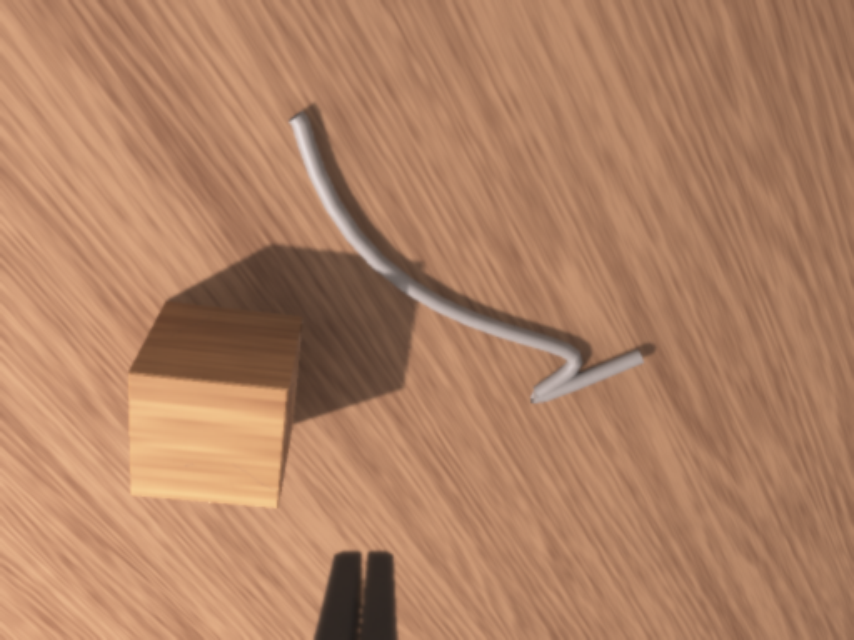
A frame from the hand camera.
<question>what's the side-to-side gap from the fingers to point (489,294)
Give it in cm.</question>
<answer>Right 3.1 cm</answer>
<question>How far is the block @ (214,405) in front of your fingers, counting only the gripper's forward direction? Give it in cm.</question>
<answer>Roughly 11.2 cm</answer>
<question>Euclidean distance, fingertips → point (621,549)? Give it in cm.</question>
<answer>Roughly 24.5 cm</answer>
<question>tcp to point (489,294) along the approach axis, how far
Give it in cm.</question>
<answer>Roughly 16.2 cm</answer>
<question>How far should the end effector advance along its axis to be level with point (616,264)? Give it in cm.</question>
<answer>Roughly 16.4 cm</answer>
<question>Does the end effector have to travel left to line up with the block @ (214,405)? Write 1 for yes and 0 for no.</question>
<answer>1</answer>
